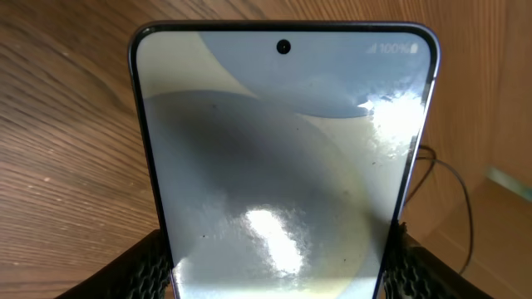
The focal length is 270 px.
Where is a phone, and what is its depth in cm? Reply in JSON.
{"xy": [283, 104], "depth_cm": 6.8}
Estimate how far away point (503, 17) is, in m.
0.364
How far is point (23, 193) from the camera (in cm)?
17.9
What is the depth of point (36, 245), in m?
0.204
